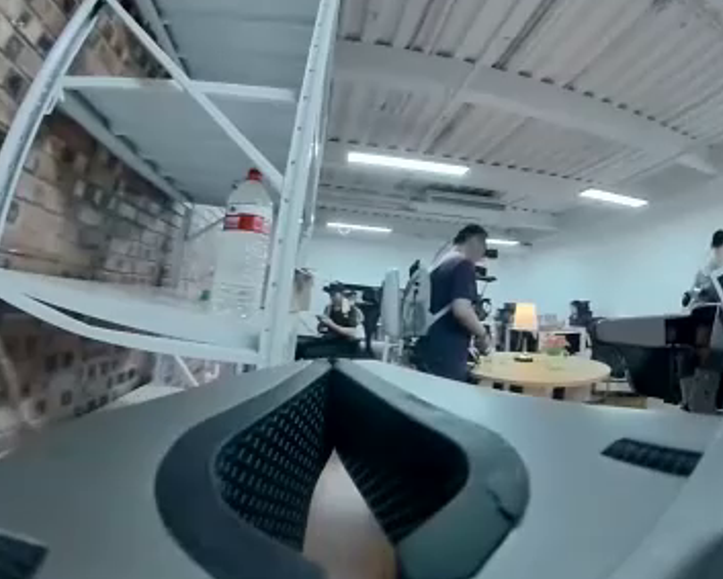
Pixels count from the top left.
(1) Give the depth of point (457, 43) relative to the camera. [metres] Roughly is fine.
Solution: 1.8 metres
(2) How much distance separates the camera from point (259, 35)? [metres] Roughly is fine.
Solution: 0.7 metres
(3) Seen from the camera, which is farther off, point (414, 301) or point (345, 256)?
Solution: point (345, 256)
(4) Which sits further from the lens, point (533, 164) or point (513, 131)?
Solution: point (533, 164)
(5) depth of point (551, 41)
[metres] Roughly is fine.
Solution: 1.6 metres
